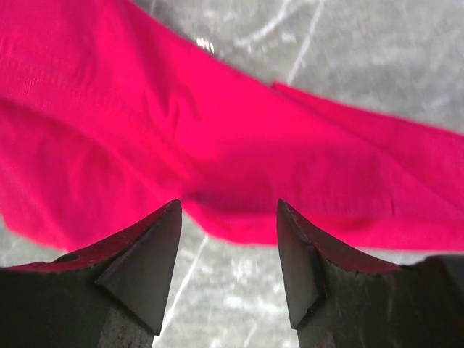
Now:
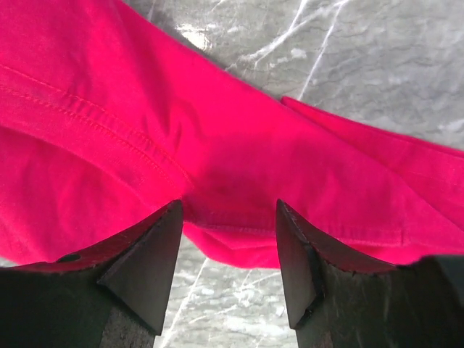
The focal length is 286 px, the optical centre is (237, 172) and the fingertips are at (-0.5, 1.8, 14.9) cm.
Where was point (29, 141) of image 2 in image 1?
[43, 118]
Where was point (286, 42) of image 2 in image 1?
[277, 28]
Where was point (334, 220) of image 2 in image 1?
[327, 194]
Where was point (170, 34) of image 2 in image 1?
[169, 25]
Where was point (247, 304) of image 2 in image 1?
[245, 283]
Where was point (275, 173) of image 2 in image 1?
[269, 155]
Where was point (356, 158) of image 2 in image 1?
[345, 138]
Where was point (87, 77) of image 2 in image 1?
[94, 59]
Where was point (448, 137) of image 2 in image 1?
[431, 115]
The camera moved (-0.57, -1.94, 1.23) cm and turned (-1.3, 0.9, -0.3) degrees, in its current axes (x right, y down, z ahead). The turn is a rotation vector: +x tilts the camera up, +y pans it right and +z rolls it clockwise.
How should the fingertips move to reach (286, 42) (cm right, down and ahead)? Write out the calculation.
In image 1: (277, 28)
Lens distortion: small
Corrected for the turn = (277, 28) rotated by (1.3, -0.9, 0.3) degrees = (274, 20)
Disparity in y = 20 - 42 = -22 px
Pixels from centre = 20 - 172 = -152 px
Depth = (focal length * move down - pixels from centre * move ahead) / disparity = (286 * (-1.94) - (-152) * 1.23) / (-22) = (-554.84 - (-186.96)) / (-22) = -367.88 / (-22) = 16.7 cm
Right of the camera = (x - centre x) * depth / focal length = (286 - 237) * 16.7 / 286 = 2.9 cm
Down from the camera = (y - centre y) * depth / focal length = (42 - 172) * 16.7 / 286 = -7.6 cm
Offset = (right, down, depth) - fingertips = (2.9, -7.6, 16.7) - (-0.5, 1.8, 14.9) = (3.4, -9.4, 1.8) cm
If I closed now, would that point be between the fingertips? no
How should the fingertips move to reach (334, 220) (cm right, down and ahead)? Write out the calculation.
In image 1: (327, 194)
Lens distortion: small
Corrected for the turn = (327, 194) rotated by (1.3, -0.9, 0.3) degrees = (322, 188)
Disparity in y = 188 - 220 = -32 px
Pixels from centre = 188 - 172 = 16 px
Depth = (focal length * move down - pixels from centre * move ahead) / disparity = (286 * (-1.94) - 16 * 1.23) / (-32) = (-554.84 - 19.68) / (-32) = -574.52 / (-32) = 18.0 cm
Right of the camera = (x - centre x) * depth / focal length = (334 - 237) * 18.0 / 286 = 6.1 cm
Down from the camera = (y - centre y) * depth / focal length = (220 - 172) * 18.0 / 286 = 3.0 cm
Offset = (right, down, depth) - fingertips = (6.1, 3.0, 18.0) - (-0.5, 1.8, 14.9) = (6.6, 1.2, 3.1) cm
If I closed now, would that point be between the fingertips? no
